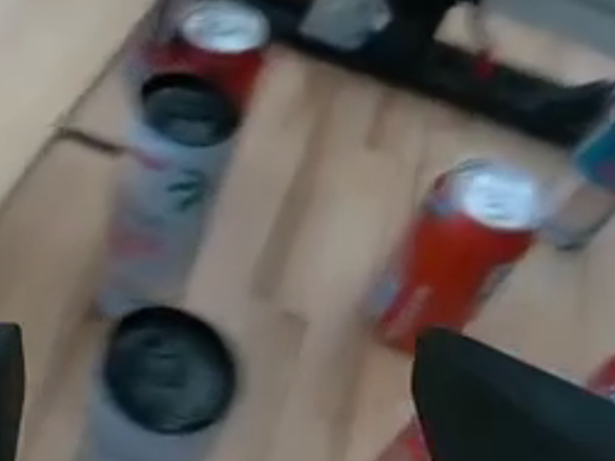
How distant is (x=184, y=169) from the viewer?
37.7 centimetres

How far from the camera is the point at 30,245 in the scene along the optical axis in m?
0.489

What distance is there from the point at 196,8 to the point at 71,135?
14.1 cm

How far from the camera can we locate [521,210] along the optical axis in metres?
0.461

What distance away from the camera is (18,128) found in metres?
0.354

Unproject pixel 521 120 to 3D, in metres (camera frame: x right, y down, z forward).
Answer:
(0.177, -0.094, 0.724)

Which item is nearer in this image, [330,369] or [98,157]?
[330,369]

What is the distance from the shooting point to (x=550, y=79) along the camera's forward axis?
756 mm

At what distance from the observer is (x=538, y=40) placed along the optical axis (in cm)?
83.3

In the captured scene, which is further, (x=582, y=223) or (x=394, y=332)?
(x=582, y=223)

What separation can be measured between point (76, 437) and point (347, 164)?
31.5 centimetres

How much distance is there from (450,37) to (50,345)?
0.505 metres

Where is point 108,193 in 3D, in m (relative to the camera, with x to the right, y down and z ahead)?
(-0.139, -0.026, 0.538)

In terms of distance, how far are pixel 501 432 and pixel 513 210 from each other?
381 mm

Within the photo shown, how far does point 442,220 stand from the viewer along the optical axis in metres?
0.461

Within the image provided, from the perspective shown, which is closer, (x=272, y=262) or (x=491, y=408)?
(x=491, y=408)

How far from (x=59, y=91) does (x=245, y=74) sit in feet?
0.488

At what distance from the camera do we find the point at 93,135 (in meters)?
0.570

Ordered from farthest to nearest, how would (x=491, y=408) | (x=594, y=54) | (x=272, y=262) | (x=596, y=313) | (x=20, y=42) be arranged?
1. (x=594, y=54)
2. (x=596, y=313)
3. (x=272, y=262)
4. (x=20, y=42)
5. (x=491, y=408)

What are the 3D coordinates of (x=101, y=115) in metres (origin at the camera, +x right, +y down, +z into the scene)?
(-0.157, -0.088, 0.585)

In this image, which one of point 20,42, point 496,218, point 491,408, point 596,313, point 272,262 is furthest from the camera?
point 596,313

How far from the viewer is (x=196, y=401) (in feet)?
0.925

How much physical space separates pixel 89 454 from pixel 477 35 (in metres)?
0.582
